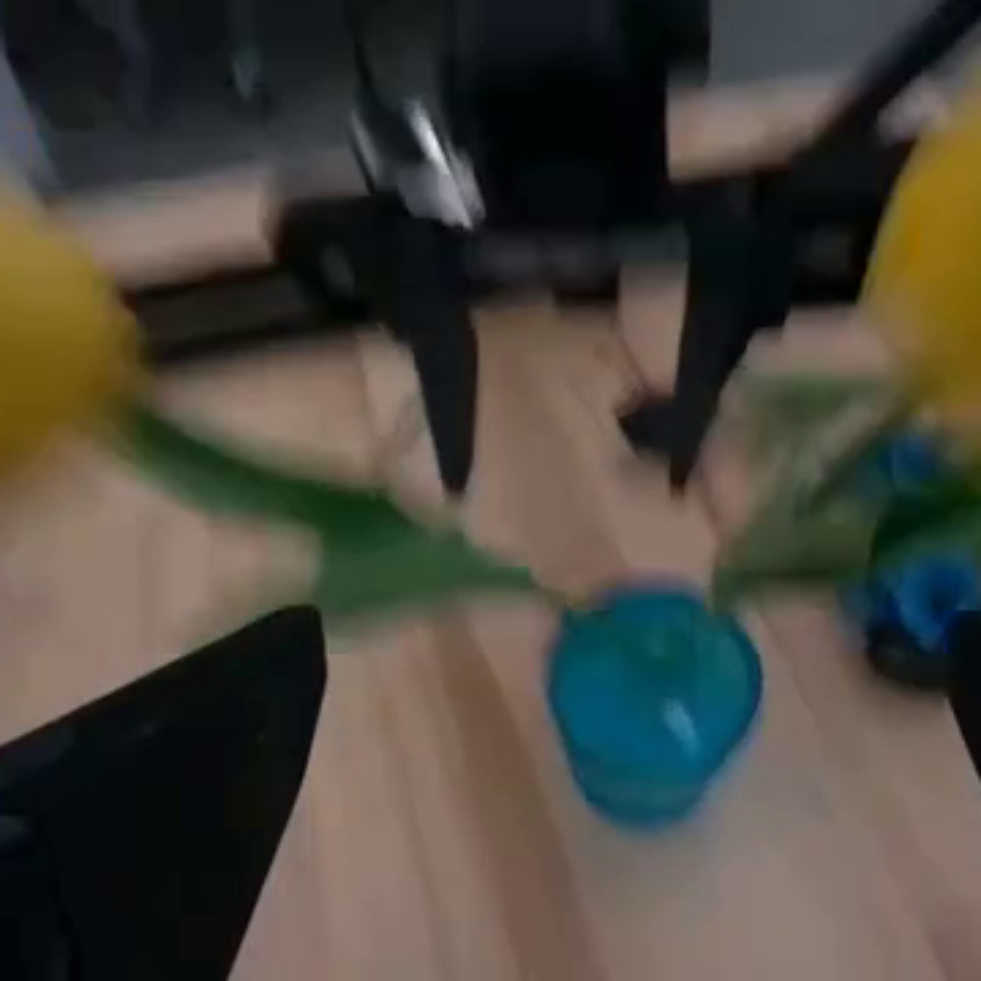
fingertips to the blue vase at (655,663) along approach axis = 147 mm.
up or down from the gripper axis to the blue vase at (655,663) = Down.
